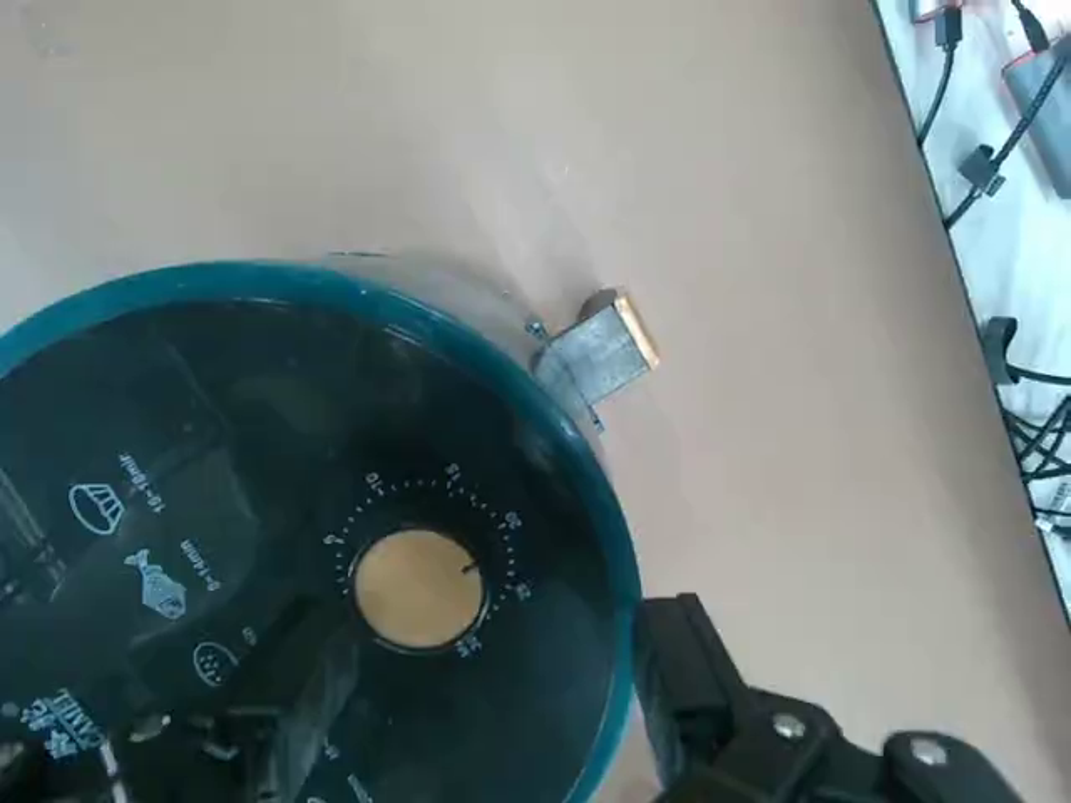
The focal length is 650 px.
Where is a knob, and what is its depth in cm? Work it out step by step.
Position in the image: (415, 589)
Opposite edges: (355, 588), (484, 588)
Apparent size = 484 - 355 = 129 px
Physical size ~ 3.1 cm
Depth = focal length * physical size / apparent size = 650 * 3.1 / 129 = 15.6 cm
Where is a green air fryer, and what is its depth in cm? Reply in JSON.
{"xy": [320, 534], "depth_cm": 17.0}
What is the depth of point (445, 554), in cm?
15.3
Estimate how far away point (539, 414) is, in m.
0.168
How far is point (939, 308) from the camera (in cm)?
43.8
